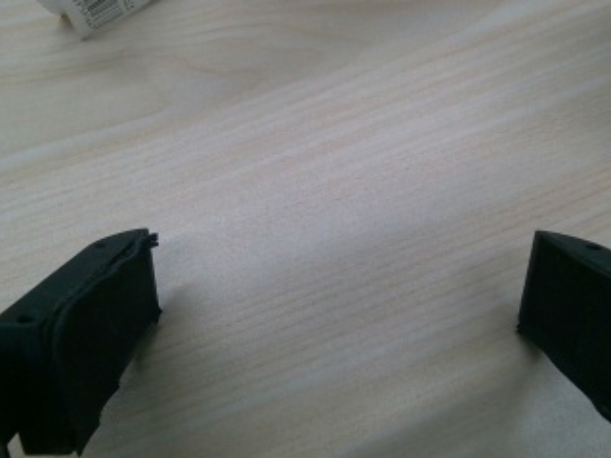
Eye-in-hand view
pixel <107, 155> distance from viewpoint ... 12 cm
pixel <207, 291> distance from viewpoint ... 10 cm
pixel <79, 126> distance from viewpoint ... 13 cm
